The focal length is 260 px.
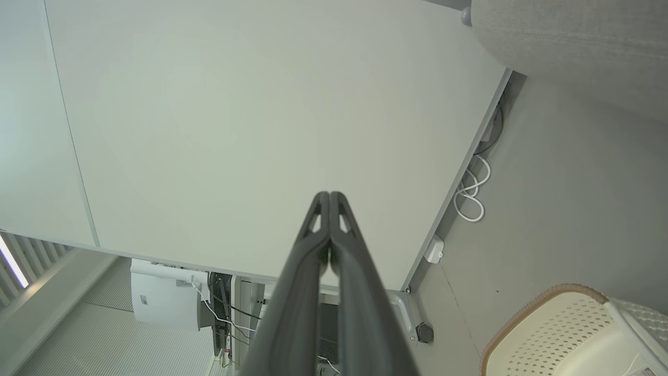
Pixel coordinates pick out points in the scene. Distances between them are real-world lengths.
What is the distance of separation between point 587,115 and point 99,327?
3.36 meters

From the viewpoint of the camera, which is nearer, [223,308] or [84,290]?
[223,308]

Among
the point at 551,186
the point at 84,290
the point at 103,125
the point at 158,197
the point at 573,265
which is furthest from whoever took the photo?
the point at 84,290

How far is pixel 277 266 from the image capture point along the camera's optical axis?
3.151ft

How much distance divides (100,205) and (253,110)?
25.23 inches

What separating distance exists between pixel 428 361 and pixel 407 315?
0.516 feet

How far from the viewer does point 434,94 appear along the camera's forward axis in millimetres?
666

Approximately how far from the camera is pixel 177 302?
4.164ft

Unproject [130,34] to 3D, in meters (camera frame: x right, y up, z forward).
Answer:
(-0.485, 0.366, 0.590)

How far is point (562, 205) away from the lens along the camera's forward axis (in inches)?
20.35

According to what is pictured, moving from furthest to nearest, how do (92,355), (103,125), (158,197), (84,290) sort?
(84,290)
(92,355)
(158,197)
(103,125)

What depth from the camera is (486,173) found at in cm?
76.4

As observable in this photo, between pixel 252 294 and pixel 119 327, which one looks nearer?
pixel 252 294

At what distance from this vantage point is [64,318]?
6.850 feet

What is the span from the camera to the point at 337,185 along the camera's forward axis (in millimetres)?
792

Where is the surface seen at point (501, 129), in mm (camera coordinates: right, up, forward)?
(494, 165, 731)

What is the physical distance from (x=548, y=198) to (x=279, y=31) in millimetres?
720

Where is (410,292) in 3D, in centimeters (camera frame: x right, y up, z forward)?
(34.1, -45.9, 110.3)

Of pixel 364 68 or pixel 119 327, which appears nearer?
pixel 364 68

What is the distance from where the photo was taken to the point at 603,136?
1.496ft

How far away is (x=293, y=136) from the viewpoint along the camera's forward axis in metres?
0.72

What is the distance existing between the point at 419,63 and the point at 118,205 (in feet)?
3.33

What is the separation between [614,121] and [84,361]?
3366 millimetres
